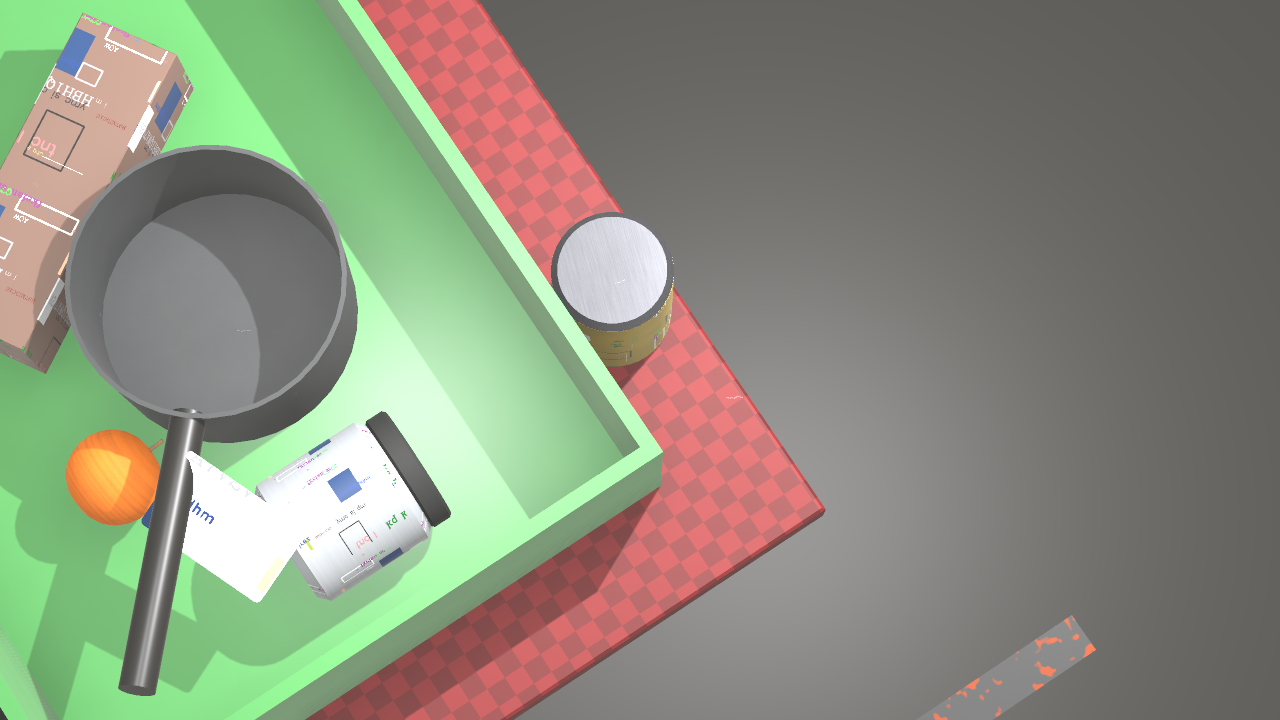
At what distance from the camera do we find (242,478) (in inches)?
67.71

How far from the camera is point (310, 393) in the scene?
168.6 centimetres

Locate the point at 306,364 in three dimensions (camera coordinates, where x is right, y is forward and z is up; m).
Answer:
(-0.211, 1.731, -0.003)

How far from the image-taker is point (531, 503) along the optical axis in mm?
1717

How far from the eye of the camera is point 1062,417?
2429 mm

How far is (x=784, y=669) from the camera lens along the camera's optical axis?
7.811ft

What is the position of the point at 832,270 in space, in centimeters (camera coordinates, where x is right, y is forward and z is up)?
(17.3, 245.6, 8.0)

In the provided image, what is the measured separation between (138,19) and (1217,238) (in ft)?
3.583

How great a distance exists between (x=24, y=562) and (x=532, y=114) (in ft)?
1.410

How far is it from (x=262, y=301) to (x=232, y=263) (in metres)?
0.032

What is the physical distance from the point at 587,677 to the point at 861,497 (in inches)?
11.35

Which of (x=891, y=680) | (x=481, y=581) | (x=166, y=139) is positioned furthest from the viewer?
(x=891, y=680)

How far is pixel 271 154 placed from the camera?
5.789 ft

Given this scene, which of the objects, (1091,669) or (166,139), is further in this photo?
(1091,669)

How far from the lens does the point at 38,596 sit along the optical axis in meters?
1.704

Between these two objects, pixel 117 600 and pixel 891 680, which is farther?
pixel 891 680

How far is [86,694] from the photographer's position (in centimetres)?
169.1
